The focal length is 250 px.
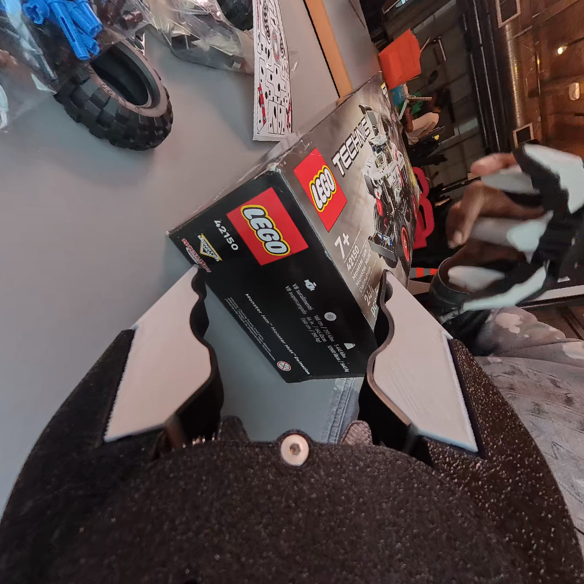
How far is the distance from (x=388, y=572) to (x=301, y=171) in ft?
0.395

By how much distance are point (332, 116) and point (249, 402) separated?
0.628ft

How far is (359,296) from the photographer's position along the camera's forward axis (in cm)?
12.8

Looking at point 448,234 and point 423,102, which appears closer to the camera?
point 448,234

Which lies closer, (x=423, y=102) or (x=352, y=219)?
(x=352, y=219)

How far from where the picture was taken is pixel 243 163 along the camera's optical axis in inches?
8.80

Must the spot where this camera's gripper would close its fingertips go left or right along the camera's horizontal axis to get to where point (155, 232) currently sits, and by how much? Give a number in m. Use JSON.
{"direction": "left", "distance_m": 0.079}

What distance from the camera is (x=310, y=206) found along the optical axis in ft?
0.358

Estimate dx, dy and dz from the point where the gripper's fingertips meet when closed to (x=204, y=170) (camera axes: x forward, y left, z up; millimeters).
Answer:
(31, 65, 77)

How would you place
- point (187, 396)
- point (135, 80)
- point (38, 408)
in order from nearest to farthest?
point (187, 396), point (38, 408), point (135, 80)

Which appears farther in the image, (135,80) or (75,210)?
(135,80)

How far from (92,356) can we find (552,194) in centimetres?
30.9

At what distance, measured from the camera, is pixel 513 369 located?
31.5 cm

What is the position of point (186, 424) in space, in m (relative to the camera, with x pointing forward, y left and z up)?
(0.064, 0.028, -0.035)

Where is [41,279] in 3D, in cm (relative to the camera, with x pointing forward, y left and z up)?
(9.9, 10.1, 0.5)

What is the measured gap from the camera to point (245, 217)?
11.5 centimetres

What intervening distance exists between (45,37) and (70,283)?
93 mm

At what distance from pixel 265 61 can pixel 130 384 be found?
0.276m

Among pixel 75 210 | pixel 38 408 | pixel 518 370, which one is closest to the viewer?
pixel 38 408

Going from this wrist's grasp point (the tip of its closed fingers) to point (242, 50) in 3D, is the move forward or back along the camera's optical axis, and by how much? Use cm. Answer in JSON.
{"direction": "forward", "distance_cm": 6.4}

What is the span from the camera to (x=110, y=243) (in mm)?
122

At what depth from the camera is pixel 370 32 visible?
2.476m

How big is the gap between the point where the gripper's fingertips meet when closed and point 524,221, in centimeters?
23.1

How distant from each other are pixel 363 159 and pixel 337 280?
108mm

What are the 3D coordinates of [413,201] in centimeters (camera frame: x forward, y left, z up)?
(28.1, -13.9, 10.4)

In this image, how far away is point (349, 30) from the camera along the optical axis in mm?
701

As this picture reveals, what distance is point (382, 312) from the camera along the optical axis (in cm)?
9.9
